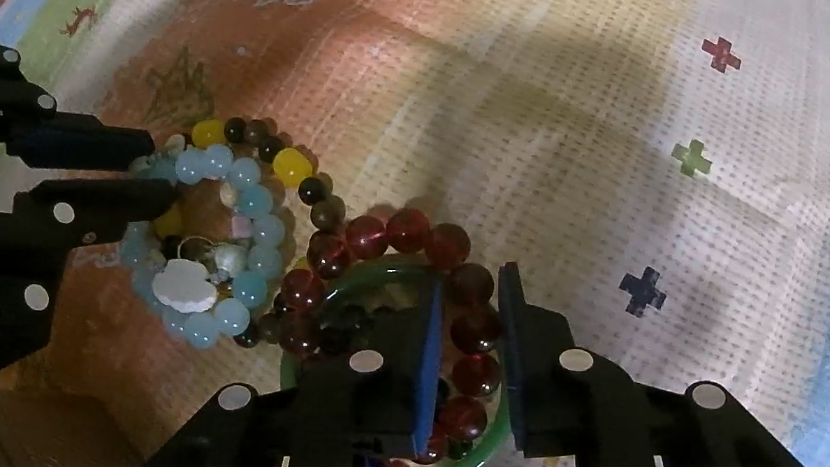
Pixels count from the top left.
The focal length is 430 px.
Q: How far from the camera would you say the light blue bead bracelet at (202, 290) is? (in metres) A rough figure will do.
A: 0.11 m.
